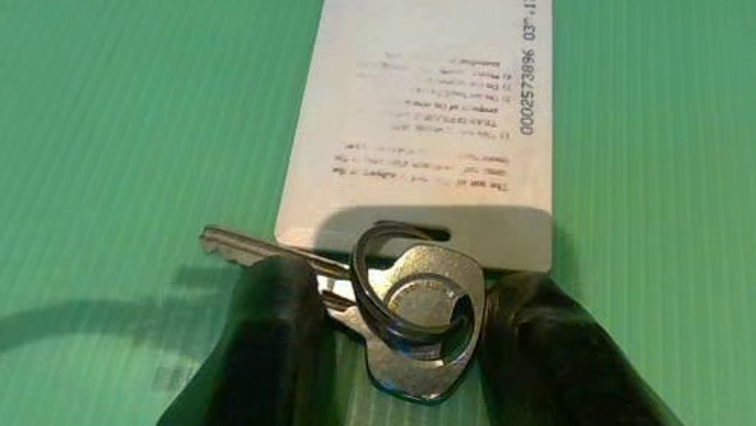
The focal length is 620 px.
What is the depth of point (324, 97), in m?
0.124
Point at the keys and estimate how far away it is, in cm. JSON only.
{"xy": [409, 316], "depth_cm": 10.1}
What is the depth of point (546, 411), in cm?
7.2
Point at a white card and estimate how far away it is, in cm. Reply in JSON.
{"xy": [431, 103], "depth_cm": 12.0}
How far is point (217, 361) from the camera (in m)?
0.073
